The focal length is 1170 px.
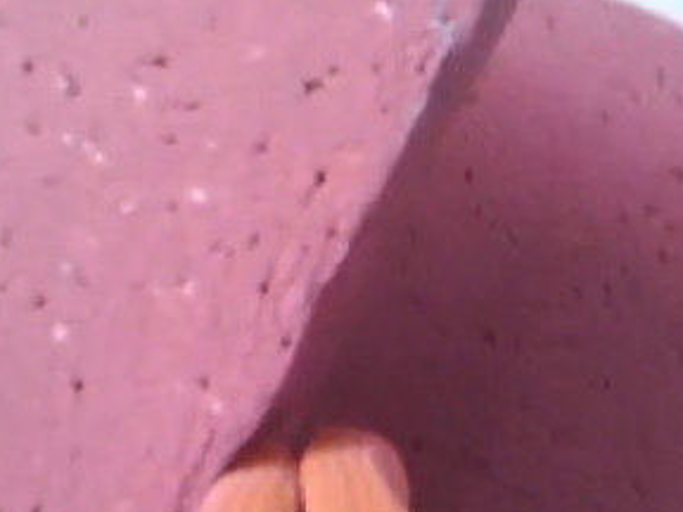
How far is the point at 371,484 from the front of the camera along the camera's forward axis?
0.10 meters

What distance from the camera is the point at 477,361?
0.22 meters

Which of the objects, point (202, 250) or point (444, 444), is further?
point (444, 444)

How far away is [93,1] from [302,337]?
4.0cm

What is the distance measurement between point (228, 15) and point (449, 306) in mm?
119

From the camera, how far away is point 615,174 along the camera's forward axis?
0.22 metres

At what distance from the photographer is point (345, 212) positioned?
0.11m

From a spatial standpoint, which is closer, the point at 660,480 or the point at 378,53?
the point at 378,53

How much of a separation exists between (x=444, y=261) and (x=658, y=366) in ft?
0.14

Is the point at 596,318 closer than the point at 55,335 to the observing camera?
No

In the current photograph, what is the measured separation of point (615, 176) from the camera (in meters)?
0.22

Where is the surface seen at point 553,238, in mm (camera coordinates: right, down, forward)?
(40, -3, 223)

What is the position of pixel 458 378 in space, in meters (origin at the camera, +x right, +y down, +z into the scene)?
(0.022, 0.023, 0.224)

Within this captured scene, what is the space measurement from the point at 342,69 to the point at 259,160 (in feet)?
0.04

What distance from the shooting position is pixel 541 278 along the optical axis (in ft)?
0.73

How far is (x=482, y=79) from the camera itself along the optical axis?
22.4 centimetres

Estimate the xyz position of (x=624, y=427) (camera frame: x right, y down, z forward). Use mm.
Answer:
(53, 32, 223)

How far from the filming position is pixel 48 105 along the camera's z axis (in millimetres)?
116

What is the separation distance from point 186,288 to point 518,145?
122mm

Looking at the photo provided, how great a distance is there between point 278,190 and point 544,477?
0.13 meters

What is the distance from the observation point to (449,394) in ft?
0.74
